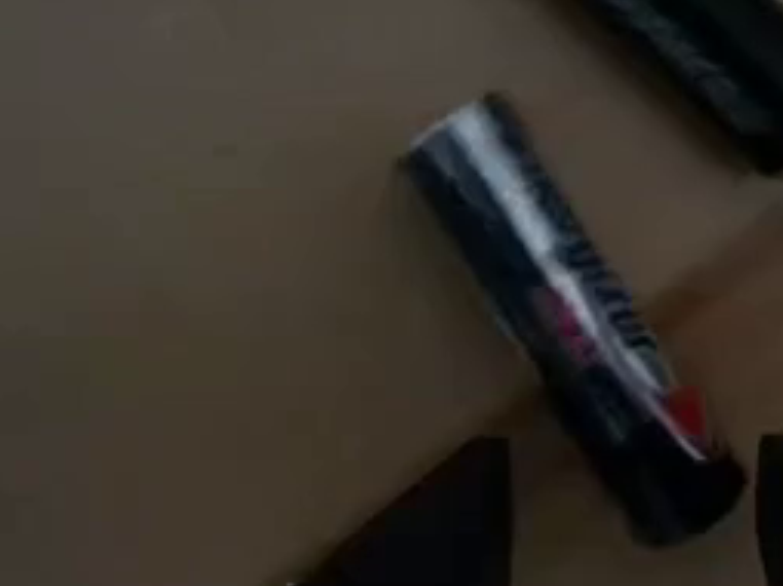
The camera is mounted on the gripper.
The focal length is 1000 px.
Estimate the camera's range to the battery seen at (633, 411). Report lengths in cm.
It's roughly 10.1 cm from the lens.
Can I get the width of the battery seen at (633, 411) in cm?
Approximately 1.2 cm.
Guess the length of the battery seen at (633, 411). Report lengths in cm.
5.0 cm, roughly.
